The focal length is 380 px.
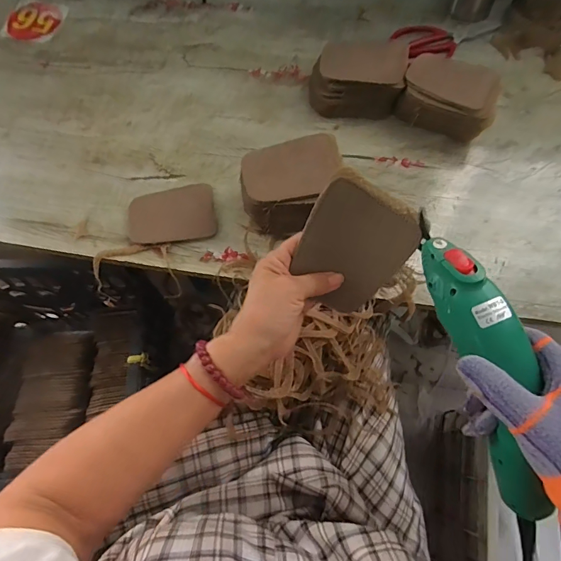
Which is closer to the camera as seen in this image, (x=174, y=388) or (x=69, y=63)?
(x=174, y=388)

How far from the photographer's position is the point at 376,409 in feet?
1.48

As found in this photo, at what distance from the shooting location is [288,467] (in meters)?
0.40

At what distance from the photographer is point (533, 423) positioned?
233 mm

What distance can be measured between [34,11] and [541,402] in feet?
3.23

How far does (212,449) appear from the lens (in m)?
0.40

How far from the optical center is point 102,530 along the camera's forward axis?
11.47 inches

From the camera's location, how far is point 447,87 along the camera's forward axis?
0.54 m

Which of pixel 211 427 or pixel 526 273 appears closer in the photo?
pixel 211 427

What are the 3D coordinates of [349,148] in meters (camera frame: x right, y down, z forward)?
(0.103, -0.196, 0.571)

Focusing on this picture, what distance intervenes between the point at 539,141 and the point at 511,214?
148 mm

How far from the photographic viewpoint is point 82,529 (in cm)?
28.0

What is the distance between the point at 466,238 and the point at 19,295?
0.76m

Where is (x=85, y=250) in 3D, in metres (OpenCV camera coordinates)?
(-0.261, -0.040, 0.515)

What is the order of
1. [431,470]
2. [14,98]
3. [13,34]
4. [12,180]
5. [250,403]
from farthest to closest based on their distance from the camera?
[431,470] → [13,34] → [14,98] → [12,180] → [250,403]

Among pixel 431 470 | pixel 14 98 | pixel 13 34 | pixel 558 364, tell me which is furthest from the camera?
pixel 431 470

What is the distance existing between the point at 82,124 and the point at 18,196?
15.3cm

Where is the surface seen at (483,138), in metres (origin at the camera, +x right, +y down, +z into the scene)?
(0.307, -0.216, 0.580)

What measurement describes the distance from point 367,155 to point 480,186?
0.16 meters

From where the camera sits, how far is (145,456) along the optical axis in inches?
11.83

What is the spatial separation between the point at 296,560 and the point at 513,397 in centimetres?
16.8

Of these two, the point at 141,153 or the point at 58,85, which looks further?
the point at 58,85

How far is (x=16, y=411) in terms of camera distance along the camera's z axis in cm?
70.9
